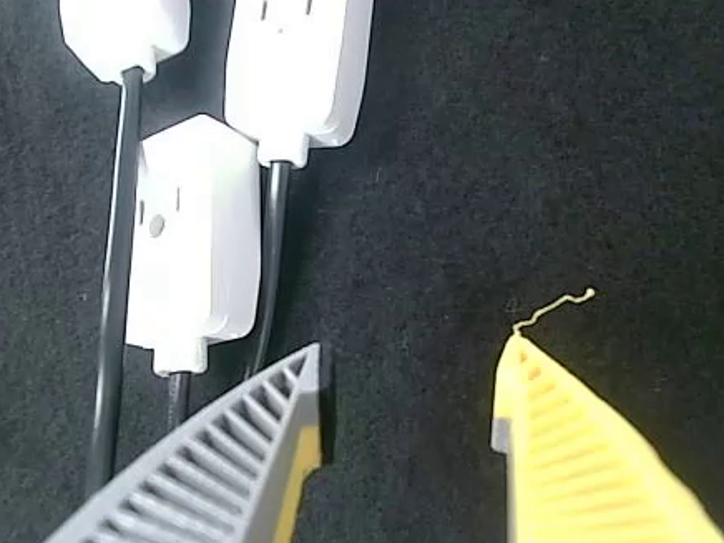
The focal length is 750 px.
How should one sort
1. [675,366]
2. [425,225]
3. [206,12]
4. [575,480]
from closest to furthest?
[575,480], [675,366], [425,225], [206,12]

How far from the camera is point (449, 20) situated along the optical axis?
181 millimetres

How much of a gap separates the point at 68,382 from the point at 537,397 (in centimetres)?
12.7

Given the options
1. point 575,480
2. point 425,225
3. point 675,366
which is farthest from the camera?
point 425,225

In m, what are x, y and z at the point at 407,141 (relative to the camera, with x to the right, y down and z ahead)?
(0.011, -0.030, 0.176)

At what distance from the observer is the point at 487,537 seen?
0.149m

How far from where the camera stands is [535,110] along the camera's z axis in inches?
6.62

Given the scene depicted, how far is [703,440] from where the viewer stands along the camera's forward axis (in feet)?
0.465

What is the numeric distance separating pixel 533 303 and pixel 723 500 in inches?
1.93

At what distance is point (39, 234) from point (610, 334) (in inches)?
5.74

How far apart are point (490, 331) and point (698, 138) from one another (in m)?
0.058

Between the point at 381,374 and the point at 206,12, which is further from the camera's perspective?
the point at 206,12

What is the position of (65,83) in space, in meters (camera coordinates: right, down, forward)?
(-0.084, -0.053, 0.213)

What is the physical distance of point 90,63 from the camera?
0.190 meters

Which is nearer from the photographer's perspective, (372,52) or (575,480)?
(575,480)

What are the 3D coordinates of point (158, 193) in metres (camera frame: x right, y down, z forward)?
(-0.045, -0.017, 0.167)

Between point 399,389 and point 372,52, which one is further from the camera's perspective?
point 372,52

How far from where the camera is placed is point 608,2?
0.170 m

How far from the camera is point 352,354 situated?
0.546 ft

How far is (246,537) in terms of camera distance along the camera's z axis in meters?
0.088

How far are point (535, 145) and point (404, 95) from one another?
0.112 ft

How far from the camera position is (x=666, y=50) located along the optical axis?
0.533ft

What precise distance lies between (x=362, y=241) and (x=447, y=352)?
0.032 metres
